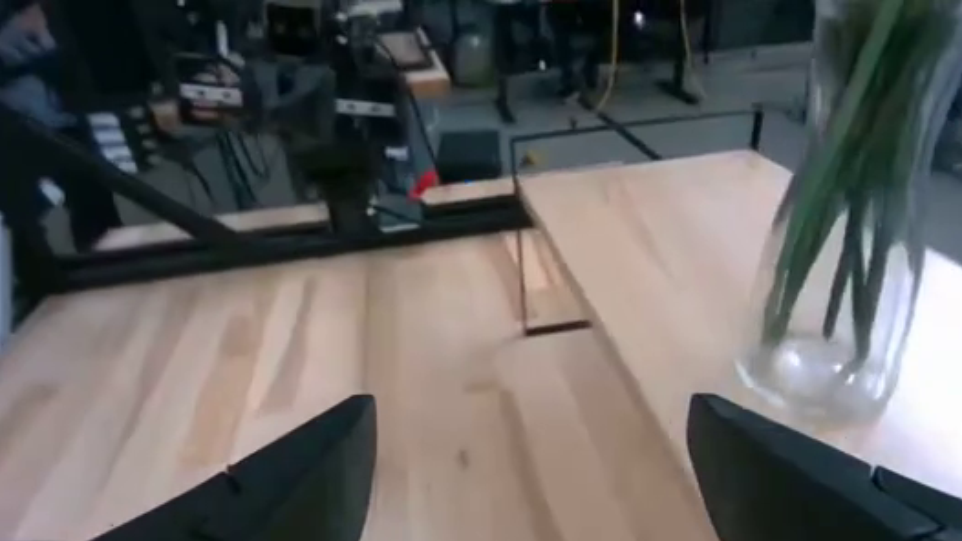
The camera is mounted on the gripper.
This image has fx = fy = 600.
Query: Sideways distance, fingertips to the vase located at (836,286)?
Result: Right by 0.116 meters.
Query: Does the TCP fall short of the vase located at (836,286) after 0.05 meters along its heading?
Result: Yes.
